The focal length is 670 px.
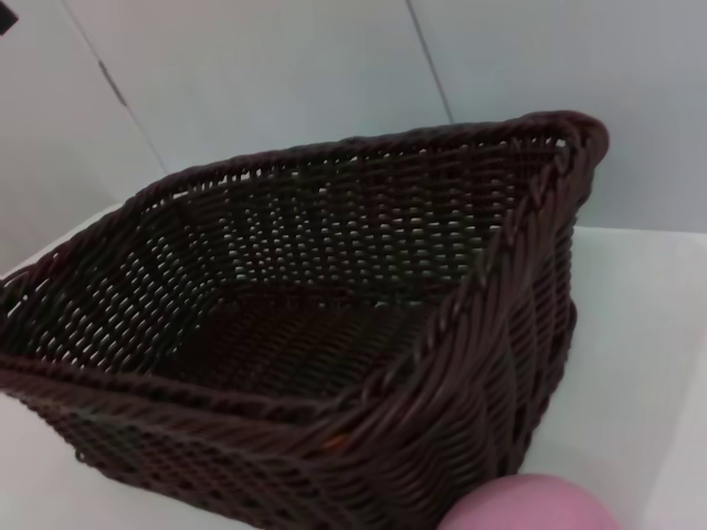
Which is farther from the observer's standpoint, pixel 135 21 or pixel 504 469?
pixel 135 21

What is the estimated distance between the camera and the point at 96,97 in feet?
2.471

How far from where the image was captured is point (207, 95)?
0.640 m

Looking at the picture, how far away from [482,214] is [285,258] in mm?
179

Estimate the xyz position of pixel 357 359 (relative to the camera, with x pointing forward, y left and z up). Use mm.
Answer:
(468, 3, -65)

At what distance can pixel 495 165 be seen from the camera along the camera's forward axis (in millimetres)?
412

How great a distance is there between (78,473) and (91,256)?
0.163 meters

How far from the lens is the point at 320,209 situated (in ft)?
1.619

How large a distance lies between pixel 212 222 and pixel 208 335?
0.096 metres

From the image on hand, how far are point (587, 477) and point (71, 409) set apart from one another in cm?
26.4

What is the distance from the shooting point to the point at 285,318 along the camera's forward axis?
548 millimetres

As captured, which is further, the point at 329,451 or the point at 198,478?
the point at 198,478

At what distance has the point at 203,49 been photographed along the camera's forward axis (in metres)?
0.600

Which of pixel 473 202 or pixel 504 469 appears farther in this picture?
pixel 473 202

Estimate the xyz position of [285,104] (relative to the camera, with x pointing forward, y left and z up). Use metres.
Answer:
(0.587, 0.066, 0.142)

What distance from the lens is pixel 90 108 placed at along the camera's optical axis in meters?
0.777

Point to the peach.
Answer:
(533, 506)

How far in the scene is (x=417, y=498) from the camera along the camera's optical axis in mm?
285
